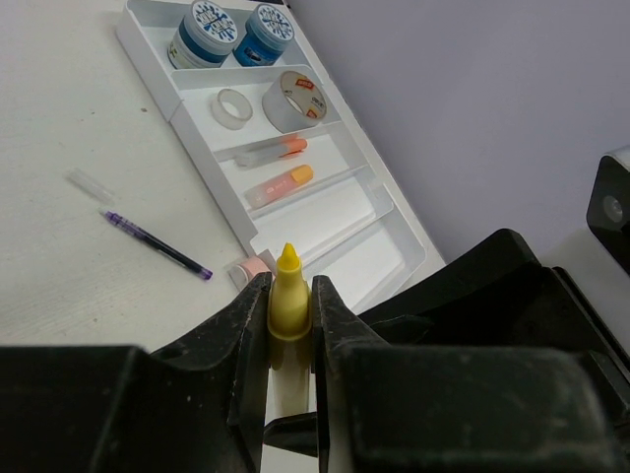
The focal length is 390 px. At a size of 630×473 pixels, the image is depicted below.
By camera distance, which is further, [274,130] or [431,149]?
[431,149]

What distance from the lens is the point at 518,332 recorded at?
0.506 ft

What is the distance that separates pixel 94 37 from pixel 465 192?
0.61 meters

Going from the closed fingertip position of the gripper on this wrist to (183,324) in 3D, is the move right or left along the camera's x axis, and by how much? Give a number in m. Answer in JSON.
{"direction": "left", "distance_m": 0.113}

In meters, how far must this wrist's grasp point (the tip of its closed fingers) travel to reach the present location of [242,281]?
0.27

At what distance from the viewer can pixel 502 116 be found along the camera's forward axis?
62.3cm

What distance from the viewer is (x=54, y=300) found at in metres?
0.31

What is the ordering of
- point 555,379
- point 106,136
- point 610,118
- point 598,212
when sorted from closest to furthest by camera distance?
point 555,379 < point 598,212 < point 106,136 < point 610,118

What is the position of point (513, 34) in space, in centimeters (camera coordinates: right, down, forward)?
(31.0, -30.9, 57.5)

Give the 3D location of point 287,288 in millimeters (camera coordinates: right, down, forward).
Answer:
(-6, 14, 111)

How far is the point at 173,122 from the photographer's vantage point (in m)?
0.44

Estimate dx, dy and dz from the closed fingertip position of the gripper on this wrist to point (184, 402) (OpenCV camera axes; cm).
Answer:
(-1.1, 0.5, -9.9)

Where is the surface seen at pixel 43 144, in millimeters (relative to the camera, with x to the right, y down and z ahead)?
(-242, -88, 350)

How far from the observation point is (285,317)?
0.375 feet

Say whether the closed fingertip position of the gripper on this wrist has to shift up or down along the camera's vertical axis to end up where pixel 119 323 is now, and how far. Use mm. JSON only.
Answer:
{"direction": "down", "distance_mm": 56}

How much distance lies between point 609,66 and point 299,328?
0.64 meters

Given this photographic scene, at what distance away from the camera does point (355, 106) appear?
30.13 inches

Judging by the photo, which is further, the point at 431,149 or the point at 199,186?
the point at 431,149

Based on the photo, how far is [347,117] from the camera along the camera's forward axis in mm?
697

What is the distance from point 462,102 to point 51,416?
72.4 centimetres

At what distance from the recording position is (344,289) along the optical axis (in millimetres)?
517

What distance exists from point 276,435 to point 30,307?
10.10 inches

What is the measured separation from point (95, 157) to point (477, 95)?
57.3 cm

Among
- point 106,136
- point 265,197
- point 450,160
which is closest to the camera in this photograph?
point 106,136

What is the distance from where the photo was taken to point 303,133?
55.4 centimetres

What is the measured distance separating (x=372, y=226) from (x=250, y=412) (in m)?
0.54
